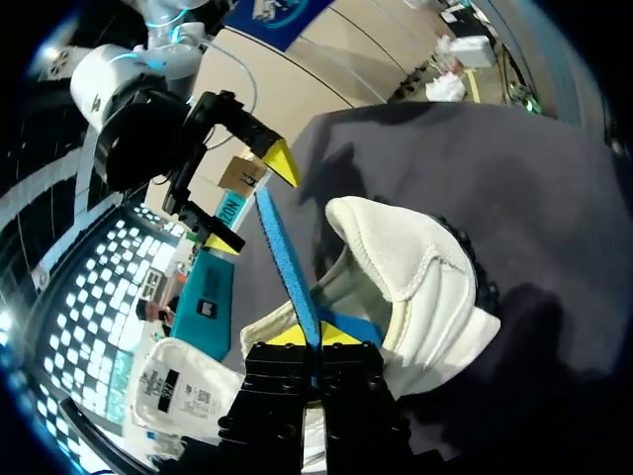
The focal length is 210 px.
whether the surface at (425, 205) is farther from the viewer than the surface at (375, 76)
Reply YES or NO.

NO

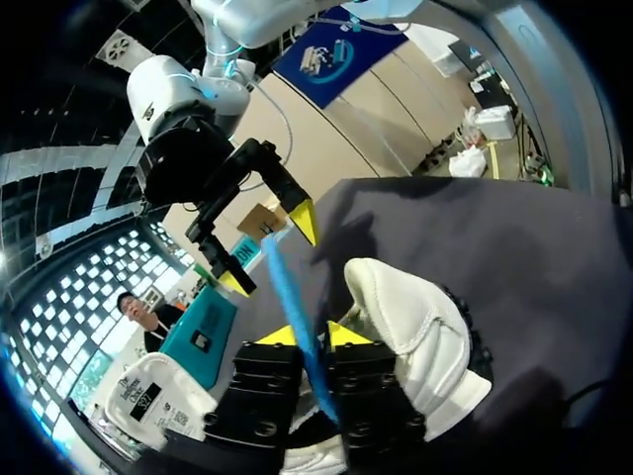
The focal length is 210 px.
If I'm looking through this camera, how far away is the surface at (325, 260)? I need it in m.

around 0.44 m

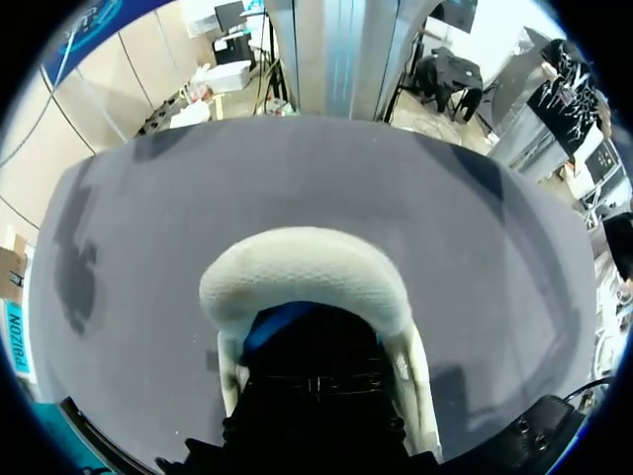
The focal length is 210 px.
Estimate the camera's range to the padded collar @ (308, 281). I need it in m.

around 0.05 m

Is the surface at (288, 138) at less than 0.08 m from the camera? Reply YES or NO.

NO

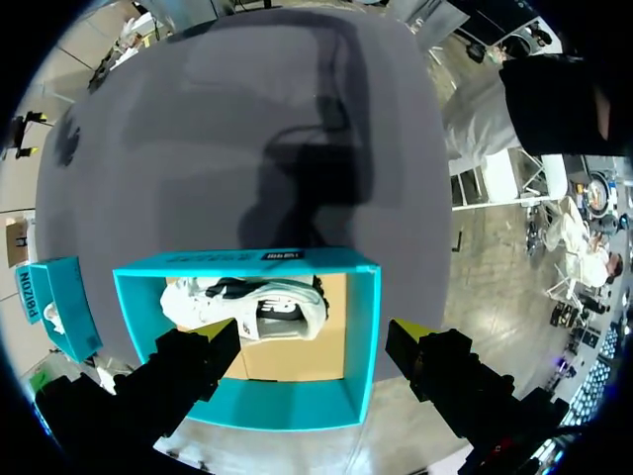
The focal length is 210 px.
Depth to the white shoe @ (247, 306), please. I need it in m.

around 0.25 m

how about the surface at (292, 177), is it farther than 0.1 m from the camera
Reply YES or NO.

YES

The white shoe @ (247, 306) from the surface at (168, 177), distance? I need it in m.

around 0.29 m

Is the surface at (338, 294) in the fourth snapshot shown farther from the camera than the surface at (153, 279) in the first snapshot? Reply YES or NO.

NO

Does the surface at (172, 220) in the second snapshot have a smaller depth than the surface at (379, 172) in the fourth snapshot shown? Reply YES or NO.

NO

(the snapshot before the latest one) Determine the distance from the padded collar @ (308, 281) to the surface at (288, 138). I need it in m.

around 0.20 m

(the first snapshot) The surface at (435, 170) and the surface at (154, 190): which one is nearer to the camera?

the surface at (435, 170)

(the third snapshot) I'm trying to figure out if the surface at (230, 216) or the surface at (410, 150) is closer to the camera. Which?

the surface at (230, 216)

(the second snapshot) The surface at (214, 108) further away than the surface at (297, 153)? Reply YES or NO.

NO

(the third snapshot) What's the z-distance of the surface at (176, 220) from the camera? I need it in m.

around 0.17 m

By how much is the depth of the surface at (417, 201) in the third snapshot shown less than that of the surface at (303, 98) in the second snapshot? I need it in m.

1.50 m

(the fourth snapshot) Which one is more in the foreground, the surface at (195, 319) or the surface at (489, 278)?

the surface at (195, 319)

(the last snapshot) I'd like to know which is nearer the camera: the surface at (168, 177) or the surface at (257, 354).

the surface at (168, 177)

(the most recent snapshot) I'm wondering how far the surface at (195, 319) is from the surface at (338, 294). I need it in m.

around 0.25 m

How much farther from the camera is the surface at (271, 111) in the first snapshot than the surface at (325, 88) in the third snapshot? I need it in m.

1.24 m

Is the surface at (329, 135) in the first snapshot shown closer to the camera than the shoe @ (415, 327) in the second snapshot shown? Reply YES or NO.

NO

